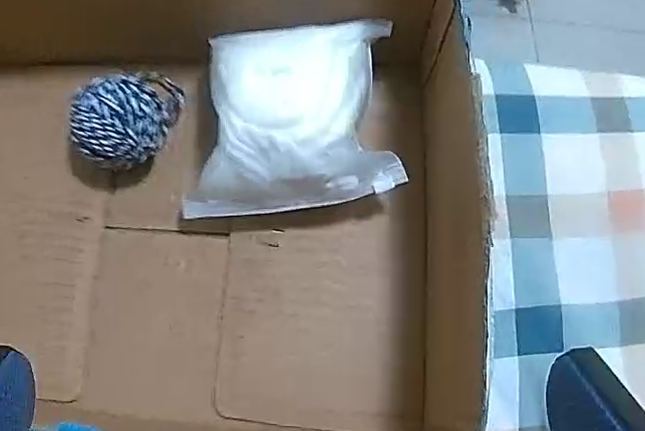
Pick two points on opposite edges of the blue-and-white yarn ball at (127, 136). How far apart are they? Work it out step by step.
Physical size ≈ 6.0 cm
Opposite edges: (127, 73), (127, 174)
Size in the image = 174 − 73 = 101 px
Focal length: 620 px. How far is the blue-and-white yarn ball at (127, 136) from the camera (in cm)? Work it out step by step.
Depth = focal length × physical size ÷ size in the image = 620 × 6.0 ÷ 101 = 36.8 cm
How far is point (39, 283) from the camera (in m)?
0.36
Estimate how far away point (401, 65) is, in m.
0.40
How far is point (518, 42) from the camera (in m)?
1.25
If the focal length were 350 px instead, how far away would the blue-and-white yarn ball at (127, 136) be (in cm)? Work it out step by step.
Depth = focal length × physical size ÷ size in the image = 350 × 6.0 ÷ 101 = 20.8 cm
